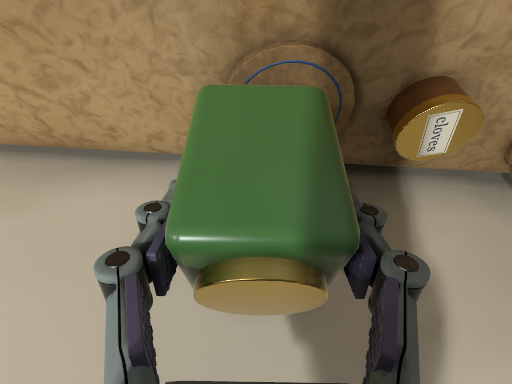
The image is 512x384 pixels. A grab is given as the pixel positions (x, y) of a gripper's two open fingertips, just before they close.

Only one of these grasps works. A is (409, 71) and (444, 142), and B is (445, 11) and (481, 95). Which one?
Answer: A

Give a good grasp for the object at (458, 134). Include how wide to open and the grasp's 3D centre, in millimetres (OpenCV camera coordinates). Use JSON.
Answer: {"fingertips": [[375, 139], [486, 81]], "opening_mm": 75, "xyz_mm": [125, -58, 200]}

